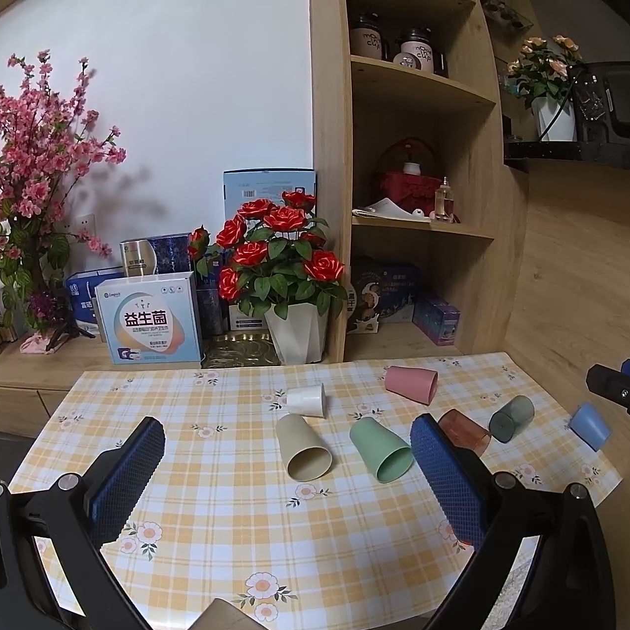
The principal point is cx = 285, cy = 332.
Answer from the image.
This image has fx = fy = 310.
What is the 3D position of the boxed product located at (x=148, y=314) relative to the camera, given as x, y, z in centimeters with axes x right, y up, z forward?
(-35.6, 3.9, 74.1)
